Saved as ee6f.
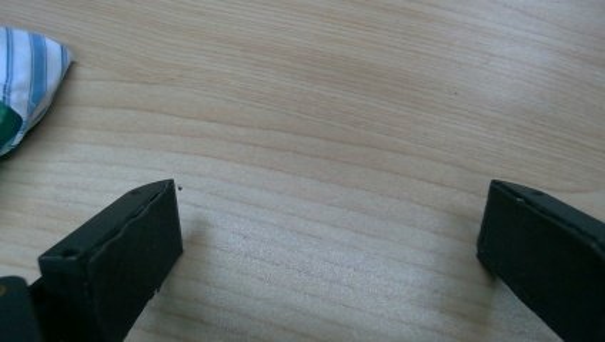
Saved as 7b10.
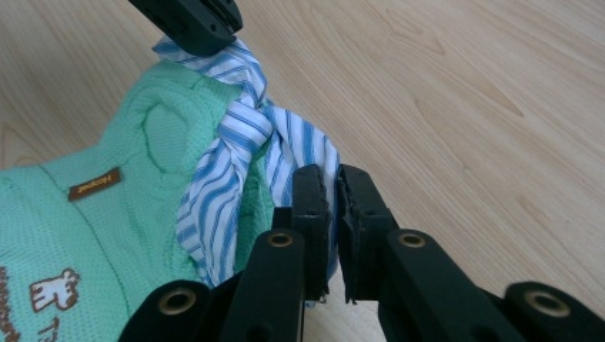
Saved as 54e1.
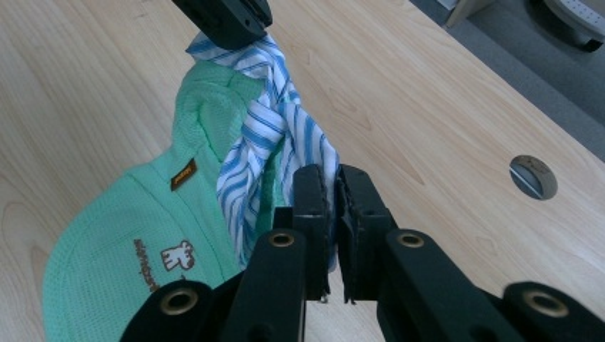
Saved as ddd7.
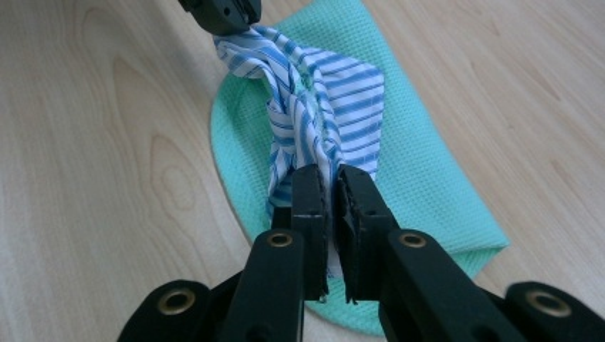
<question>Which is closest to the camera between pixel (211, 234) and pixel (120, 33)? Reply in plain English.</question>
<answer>Pixel (211, 234) is closer.</answer>
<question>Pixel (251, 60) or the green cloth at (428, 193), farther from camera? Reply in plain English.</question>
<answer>I'd go with the green cloth at (428, 193).</answer>
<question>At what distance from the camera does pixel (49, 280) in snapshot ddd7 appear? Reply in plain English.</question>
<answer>That's 12.7 cm.</answer>
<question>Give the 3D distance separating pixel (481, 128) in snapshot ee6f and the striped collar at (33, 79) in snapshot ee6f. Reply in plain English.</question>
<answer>The distance is about 16.5 cm.</answer>
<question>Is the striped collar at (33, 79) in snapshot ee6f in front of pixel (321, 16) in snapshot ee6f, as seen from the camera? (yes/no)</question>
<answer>Yes</answer>
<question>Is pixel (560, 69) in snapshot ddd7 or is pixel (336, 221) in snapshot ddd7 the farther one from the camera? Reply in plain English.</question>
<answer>Pixel (560, 69) in snapshot ddd7, by depth.</answer>
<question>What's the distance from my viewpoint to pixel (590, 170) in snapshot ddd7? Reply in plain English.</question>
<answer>Estimated at 21.4 cm.</answer>
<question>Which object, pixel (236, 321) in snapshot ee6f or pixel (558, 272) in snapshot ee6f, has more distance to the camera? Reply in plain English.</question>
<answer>Pixel (236, 321) in snapshot ee6f is deeper.</answer>
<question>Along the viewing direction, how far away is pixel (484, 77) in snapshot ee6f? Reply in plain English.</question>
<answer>I'd estimate 12.6 cm.</answer>
